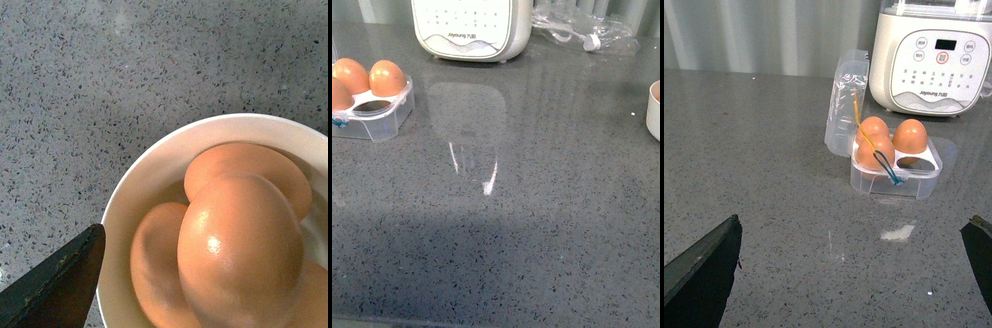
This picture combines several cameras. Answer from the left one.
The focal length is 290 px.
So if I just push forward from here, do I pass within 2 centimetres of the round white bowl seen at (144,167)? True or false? false
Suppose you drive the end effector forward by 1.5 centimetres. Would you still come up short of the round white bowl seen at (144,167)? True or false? true
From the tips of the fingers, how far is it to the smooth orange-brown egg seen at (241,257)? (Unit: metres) Looks like 0.017 metres.
